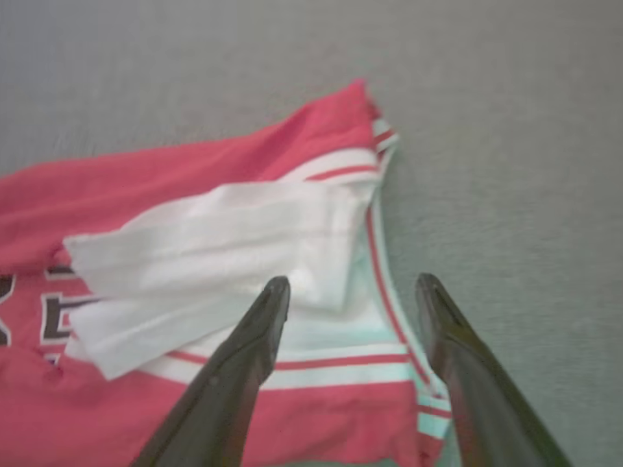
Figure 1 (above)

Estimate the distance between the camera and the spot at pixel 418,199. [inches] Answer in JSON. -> {"result_in": 7.0}
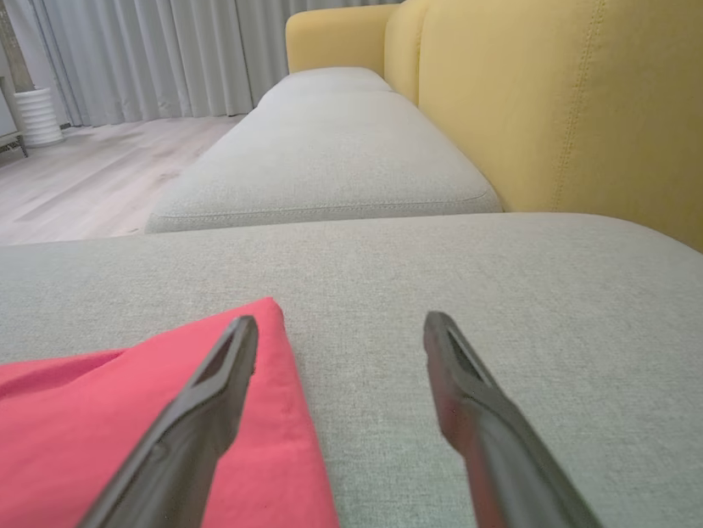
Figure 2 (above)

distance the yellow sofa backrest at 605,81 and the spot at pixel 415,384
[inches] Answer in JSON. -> {"result_in": 18.6}
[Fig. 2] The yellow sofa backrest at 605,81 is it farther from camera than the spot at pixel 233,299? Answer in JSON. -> {"result": true}
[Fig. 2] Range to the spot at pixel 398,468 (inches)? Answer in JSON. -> {"result_in": 7.2}
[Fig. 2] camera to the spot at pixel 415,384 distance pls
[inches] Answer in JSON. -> {"result_in": 8.8}
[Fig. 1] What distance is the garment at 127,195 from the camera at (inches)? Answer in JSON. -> {"result_in": 7.2}
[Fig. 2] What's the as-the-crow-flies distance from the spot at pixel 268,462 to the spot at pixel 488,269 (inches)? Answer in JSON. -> {"result_in": 9.3}
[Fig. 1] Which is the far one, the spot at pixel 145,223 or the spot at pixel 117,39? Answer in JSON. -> {"result": "spot at pixel 117,39"}
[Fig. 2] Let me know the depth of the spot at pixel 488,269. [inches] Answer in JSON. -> {"result_in": 13.1}
